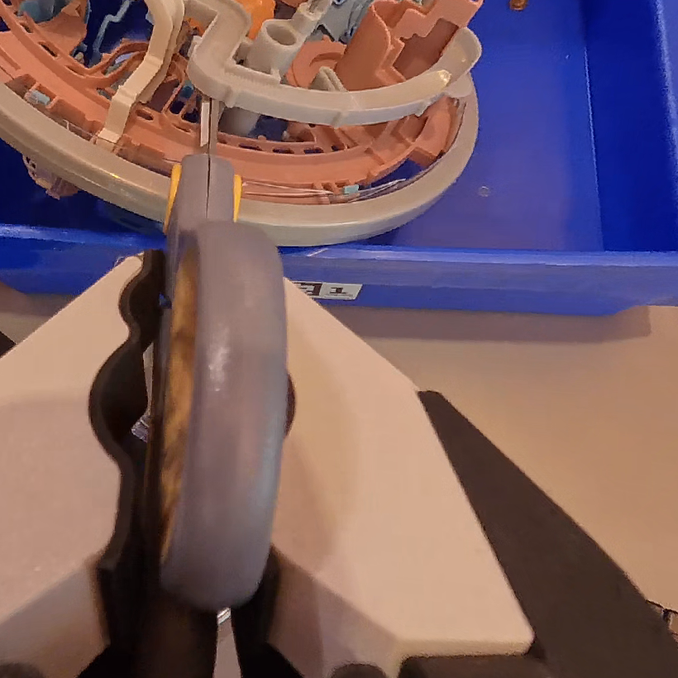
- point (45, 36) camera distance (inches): 7.1
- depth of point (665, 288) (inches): 9.8
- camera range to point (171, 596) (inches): 2.9
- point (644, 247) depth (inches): 11.8
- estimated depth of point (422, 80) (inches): 8.4
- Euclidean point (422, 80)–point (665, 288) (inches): 4.2
